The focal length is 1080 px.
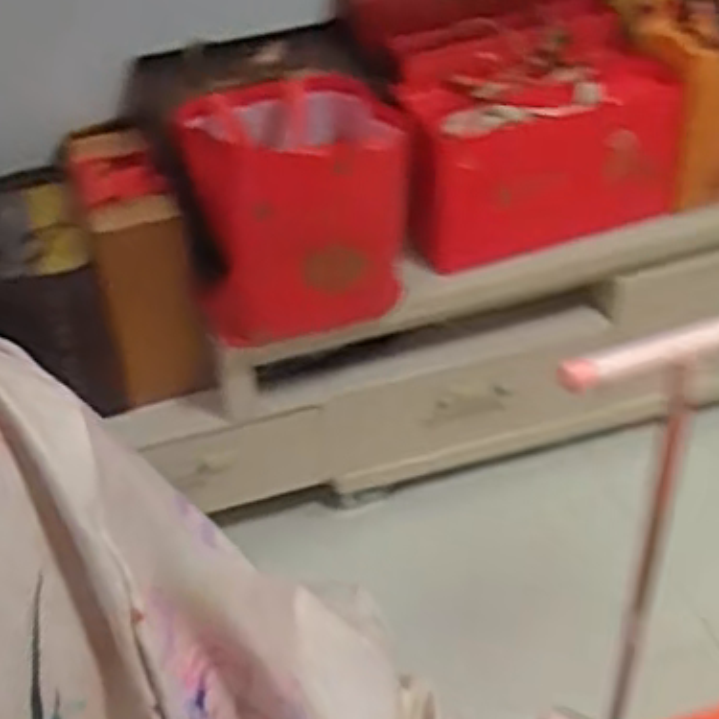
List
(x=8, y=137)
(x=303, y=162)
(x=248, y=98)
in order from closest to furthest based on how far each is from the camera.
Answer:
1. (x=303, y=162)
2. (x=248, y=98)
3. (x=8, y=137)

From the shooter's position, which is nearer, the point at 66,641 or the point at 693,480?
the point at 66,641

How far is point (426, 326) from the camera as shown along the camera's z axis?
5.464ft

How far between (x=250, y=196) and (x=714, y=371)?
88.8 centimetres

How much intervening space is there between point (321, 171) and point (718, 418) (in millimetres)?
938

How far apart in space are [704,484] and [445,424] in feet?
1.485

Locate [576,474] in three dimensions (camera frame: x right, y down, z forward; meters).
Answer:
(0.378, 0.201, 1.908)

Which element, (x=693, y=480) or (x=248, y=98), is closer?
(x=248, y=98)

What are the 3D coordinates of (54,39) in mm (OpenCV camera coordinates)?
(-484, -509, 1706)

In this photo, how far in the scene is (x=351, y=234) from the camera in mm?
1441

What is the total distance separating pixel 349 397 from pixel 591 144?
1.783 ft

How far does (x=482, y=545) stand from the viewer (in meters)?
1.854

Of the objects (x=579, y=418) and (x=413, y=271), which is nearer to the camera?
(x=413, y=271)

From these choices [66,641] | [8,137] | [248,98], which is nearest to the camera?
[66,641]

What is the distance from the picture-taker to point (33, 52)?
66.94 inches

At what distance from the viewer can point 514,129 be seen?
61.12 inches

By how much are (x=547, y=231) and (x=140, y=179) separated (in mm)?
635

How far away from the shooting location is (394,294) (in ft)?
5.197

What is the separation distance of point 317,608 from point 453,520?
5.163 feet

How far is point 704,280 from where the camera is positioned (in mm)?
1848

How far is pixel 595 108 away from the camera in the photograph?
154.5 centimetres

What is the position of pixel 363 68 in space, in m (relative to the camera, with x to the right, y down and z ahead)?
(0.006, -0.470, 1.746)

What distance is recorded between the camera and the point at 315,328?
1546mm
